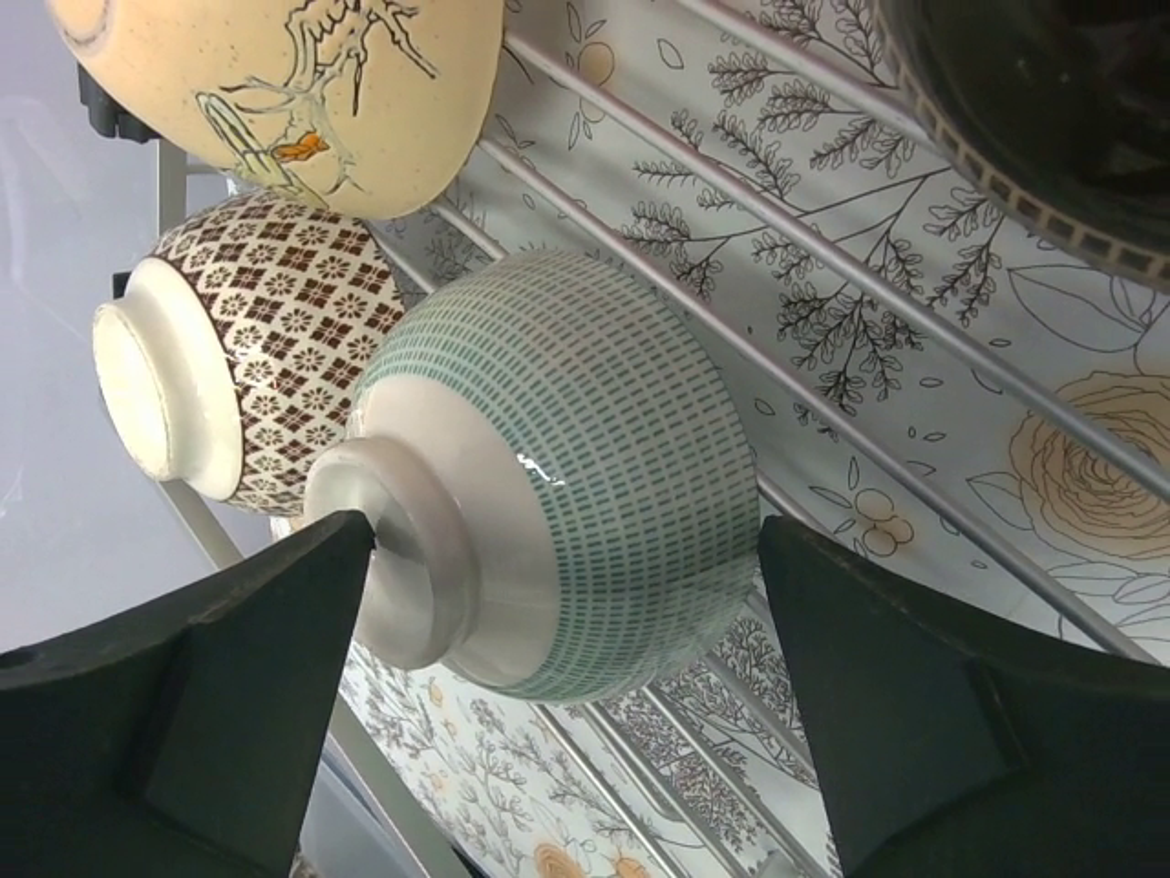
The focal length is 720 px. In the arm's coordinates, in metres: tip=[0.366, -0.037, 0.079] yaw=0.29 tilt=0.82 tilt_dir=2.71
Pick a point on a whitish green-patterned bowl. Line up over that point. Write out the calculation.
Whitish green-patterned bowl: pixel (545, 456)
Where the gripper would land: (564, 532)
Gap right in the picture: about 0.007 m (as if seen from straight overhead; perspective puts the point's pixel left of the landing spot)
Gap up in the picture: about 0.022 m
Picture right, in the arm's axes = (cos(yaw), sin(yaw)) = (cos(0.29), sin(0.29)) = (0.958, 0.286)
Picture up, in the arm's axes = (-sin(yaw), cos(yaw)) = (-0.286, 0.958)
Move = gap right * picture right + gap up * picture up = 0.007 * (0.958, 0.286) + 0.022 * (-0.286, 0.958) = (0.000, 0.023) m
Target = tip + move = (0.366, -0.037) + (0.000, 0.023) = (0.366, -0.014) m
Length of the move = sqrt(0.000^2 + 0.023^2) = 0.023 m
Already lined up (within 0.02 m)? 0.023 >= 0.02, so no
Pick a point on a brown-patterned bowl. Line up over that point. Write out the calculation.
Brown-patterned bowl: pixel (233, 348)
Where the gripper would land: (564, 532)
Gap right in the picture: about -0.103 m
Gap up in the picture: about 0.025 m
Picture right, in the arm's axes = (cos(yaw), sin(yaw)) = (cos(0.29), sin(0.29)) = (0.958, 0.286)
Picture up, in the arm's axes = (-sin(yaw), cos(yaw)) = (-0.286, 0.958)
Move = gap right * picture right + gap up * picture up = -0.103 * (0.958, 0.286) + 0.025 * (-0.286, 0.958) = (-0.106, -0.006) m
Target = tip + move = (0.366, -0.037) + (-0.106, -0.006) = (0.260, -0.043) m
Length of the move = sqrt((-0.106)^2 + (-0.006)^2) = 0.106 m
Already lined up (within 0.02 m)? 0.106 >= 0.02, so no
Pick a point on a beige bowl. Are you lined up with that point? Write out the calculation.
Beige bowl: pixel (342, 105)
Where the gripper would land: (564, 532)
Gap right in the picture: about -0.056 m
Gap up in the picture: about 0.082 m
Picture right, in the arm's axes = (cos(yaw), sin(yaw)) = (cos(0.29), sin(0.29)) = (0.958, 0.286)
Picture up, in the arm's axes = (-sin(yaw), cos(yaw)) = (-0.286, 0.958)
Move = gap right * picture right + gap up * picture up = -0.056 * (0.958, 0.286) + 0.082 * (-0.286, 0.958) = (-0.077, 0.063) m
Target = tip + move = (0.366, -0.037) + (-0.077, 0.063) = (0.289, 0.026) m
Length of the move = sqrt((-0.077)^2 + 0.063^2) = 0.099 m
Lined up (within 0.02 m)? 0.099 >= 0.02, so no
